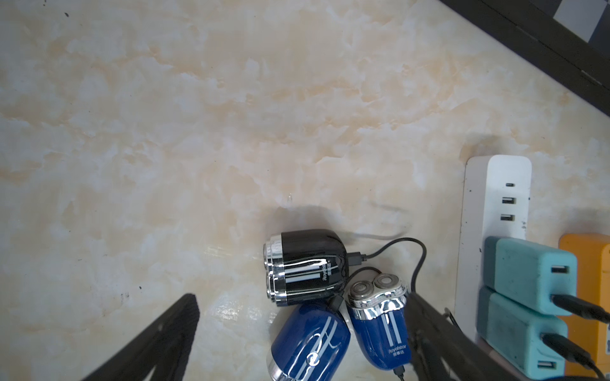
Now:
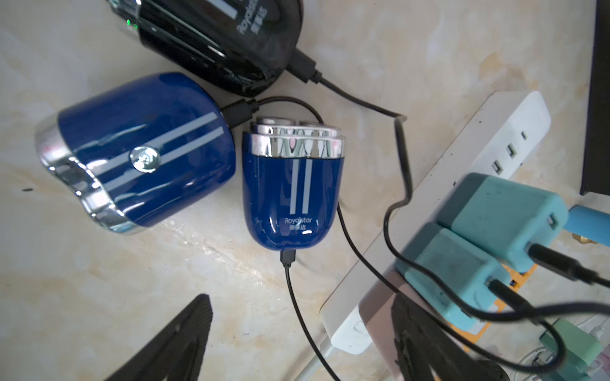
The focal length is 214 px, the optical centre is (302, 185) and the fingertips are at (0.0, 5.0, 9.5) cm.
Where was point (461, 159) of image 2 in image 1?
[474, 227]
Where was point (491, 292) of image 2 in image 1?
[547, 346]
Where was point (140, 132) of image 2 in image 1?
[305, 348]
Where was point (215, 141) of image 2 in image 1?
[337, 329]
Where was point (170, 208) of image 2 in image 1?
[331, 375]
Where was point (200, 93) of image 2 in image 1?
[319, 309]
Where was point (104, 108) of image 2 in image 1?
[286, 343]
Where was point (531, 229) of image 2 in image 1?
[544, 286]
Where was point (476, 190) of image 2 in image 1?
[495, 256]
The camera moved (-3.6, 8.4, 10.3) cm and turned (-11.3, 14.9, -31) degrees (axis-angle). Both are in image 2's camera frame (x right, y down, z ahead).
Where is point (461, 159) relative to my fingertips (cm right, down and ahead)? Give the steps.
Match in image 1: (474, 227)
Lens distortion: small
With the camera's turn undone = (474, 227) rotated by (11.3, -14.9, 31) degrees = (367, 238)
Parallax in x = 367 − 461 = -94 px
Pixels from centre = 367 − 302 = 65 px
Depth = (focal length × move right − pixels from centre × move ahead) / parallax = (214 × (-3.6) − 65 × 10.3) / (-94) = (-770.4 − 669.5) / (-94) = -1439.9 / (-94) = 15.3 cm
Right of the camera ≈ 11.4 cm
Down from the camera ≈ -1.7 cm
Offset = (right, down, depth) − fingertips = (11.4, -1.7, 15.3) − (0.0, 5.0, 9.5) = (11.4, -6.7, 5.8) cm
Between the fingers? no
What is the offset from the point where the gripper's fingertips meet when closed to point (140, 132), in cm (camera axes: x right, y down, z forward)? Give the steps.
Match in image 1: (305, 348)
Lens distortion: small, but non-square pixels can throw off triangulation
Depth by eye ≈ 8.5 cm
Right of the camera = (x − centre x) × depth / focal length = (140 − 302) × 8.5 / 214 = -6.4 cm
Down from the camera = (y − centre y) × depth / focal length = (132 − 185) × 8.5 / 214 = -2.1 cm
Offset = (right, down, depth) − fingertips = (-6.4, -2.1, 8.5) − (0.0, 5.0, 9.5) = (-6.4, -7.1, -1.0) cm
Between the fingers? no
